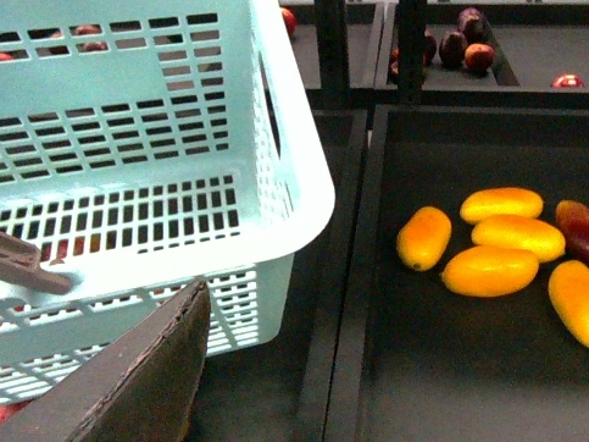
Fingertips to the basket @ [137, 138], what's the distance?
Roughly 42.5 cm.
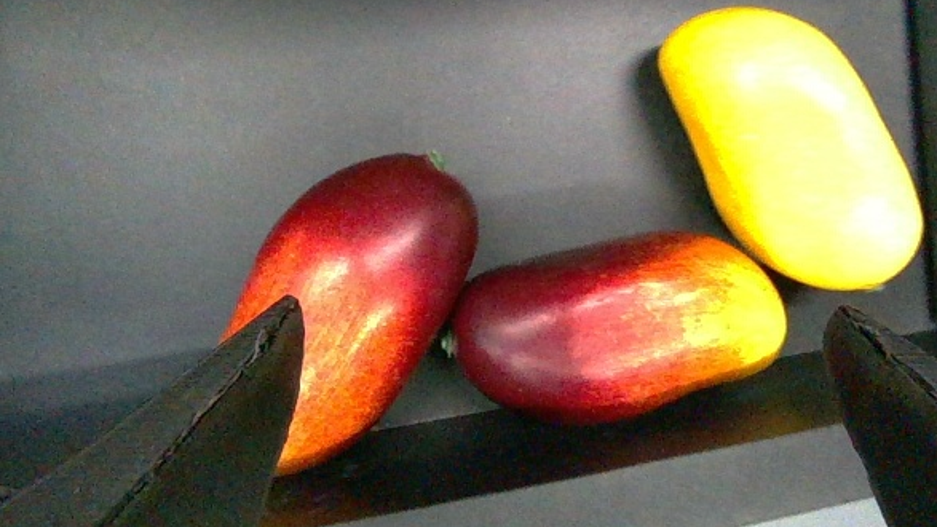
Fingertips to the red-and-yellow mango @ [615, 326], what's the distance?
Roughly 11.2 cm.
